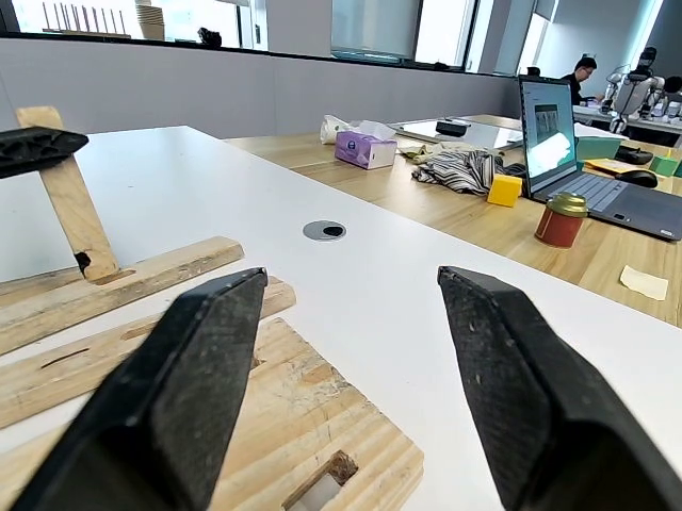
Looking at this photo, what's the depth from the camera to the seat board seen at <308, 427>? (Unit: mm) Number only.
179
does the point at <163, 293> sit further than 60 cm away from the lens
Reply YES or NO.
NO
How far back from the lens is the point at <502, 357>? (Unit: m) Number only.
0.064
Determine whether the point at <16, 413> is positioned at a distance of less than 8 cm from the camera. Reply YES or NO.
NO
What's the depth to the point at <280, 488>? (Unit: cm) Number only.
15.5
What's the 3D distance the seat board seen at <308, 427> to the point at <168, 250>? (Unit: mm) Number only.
297
